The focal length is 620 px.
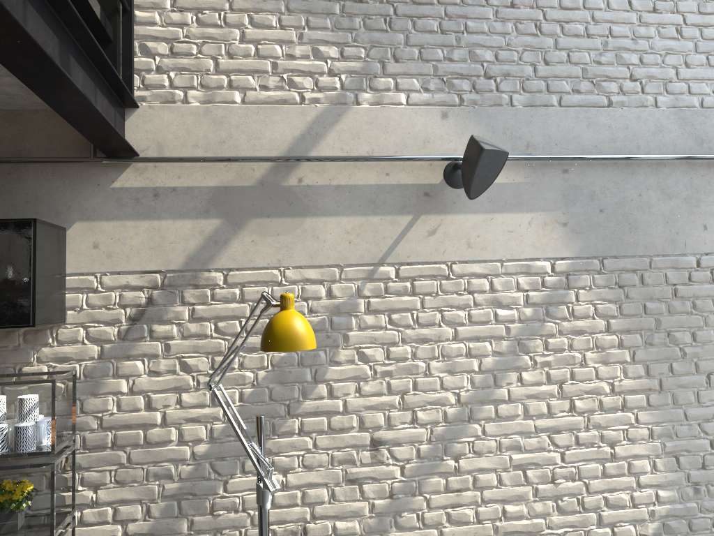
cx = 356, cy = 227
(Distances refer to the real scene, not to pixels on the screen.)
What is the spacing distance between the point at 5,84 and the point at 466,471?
2.64 metres

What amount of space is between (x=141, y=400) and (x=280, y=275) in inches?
32.5

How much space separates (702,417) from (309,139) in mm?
2446

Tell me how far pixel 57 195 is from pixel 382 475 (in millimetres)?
1969

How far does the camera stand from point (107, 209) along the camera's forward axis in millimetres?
2814

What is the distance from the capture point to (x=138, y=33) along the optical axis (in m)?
2.91

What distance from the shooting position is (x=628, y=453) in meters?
3.08

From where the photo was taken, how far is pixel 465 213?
10.1 ft

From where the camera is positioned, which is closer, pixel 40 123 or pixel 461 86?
pixel 40 123

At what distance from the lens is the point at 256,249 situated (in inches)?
114

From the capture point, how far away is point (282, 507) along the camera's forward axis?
281 cm

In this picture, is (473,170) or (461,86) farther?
(461,86)

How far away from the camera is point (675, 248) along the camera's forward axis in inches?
127

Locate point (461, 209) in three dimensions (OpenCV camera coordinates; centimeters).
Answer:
(52, -9, 307)

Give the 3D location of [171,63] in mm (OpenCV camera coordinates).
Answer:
(-881, -780, 2924)

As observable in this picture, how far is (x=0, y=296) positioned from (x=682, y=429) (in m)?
3.21

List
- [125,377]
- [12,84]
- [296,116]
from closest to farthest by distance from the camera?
1. [12,84]
2. [125,377]
3. [296,116]

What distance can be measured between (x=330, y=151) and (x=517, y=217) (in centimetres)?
100

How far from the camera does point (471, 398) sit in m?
2.98

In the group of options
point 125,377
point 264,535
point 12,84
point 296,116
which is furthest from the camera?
point 296,116

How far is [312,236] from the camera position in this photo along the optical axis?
2945 millimetres

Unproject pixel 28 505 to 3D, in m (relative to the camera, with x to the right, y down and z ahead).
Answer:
(-1.39, 1.18, 2.62)

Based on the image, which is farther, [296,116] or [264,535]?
[296,116]
